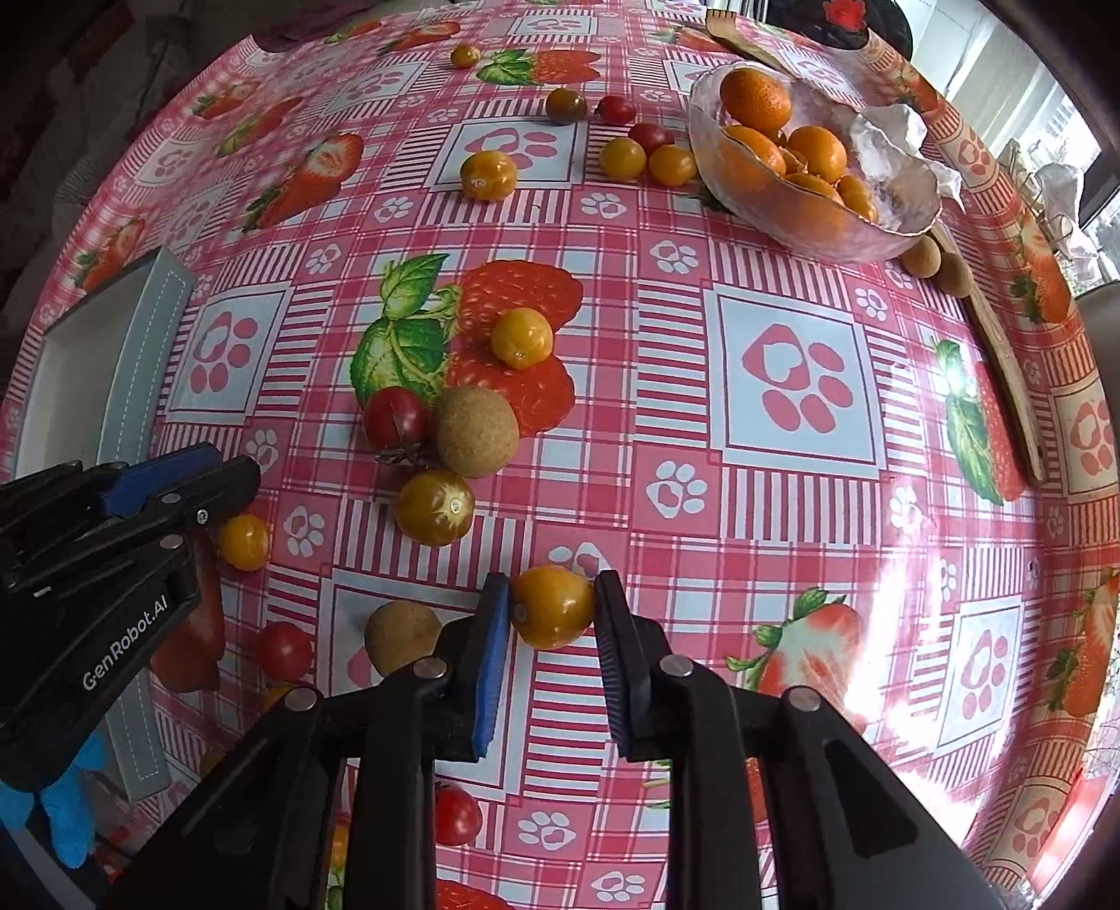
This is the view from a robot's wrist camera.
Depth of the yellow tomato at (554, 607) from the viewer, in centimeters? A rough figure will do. I'd say 11 cm.
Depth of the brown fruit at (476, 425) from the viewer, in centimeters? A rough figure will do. I'd say 11 cm.
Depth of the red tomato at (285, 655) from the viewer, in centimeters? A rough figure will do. I'd say 11 cm.
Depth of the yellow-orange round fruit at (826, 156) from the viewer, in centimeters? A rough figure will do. I'd say 13 cm.
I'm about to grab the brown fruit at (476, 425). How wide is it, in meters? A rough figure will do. 0.02 m
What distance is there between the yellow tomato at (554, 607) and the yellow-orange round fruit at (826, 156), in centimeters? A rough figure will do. Close to 23 cm.
